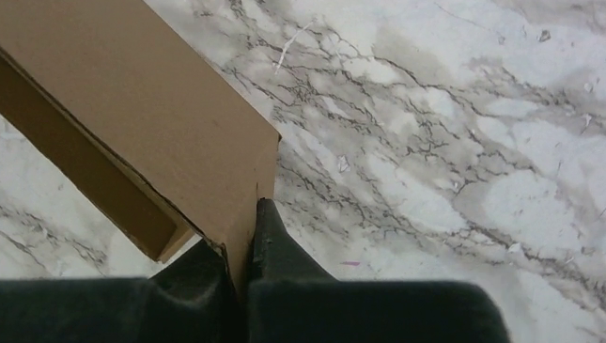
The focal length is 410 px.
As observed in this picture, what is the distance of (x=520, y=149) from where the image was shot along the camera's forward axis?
26.5 cm

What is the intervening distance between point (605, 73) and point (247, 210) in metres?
0.256

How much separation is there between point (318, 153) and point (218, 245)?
177 mm

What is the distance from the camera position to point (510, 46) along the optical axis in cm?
25.7

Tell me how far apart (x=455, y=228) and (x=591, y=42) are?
140mm

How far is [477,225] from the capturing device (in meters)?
0.271

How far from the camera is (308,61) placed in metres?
0.258

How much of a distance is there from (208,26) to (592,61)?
239 millimetres

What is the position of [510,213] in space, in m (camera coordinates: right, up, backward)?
(0.131, -0.027, -0.270)

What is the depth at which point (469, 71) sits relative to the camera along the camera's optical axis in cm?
25.9

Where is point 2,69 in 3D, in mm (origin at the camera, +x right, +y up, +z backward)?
(-167, 57, -210)

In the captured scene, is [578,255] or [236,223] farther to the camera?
[578,255]

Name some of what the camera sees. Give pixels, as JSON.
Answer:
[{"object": "cardboard wall", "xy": [114, 78]}]

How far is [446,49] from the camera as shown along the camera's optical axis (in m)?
0.257

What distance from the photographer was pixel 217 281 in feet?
0.250

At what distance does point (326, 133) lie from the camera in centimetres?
26.4

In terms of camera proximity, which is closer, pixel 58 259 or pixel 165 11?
pixel 165 11

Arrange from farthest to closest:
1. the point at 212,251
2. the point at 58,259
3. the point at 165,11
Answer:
the point at 58,259
the point at 165,11
the point at 212,251
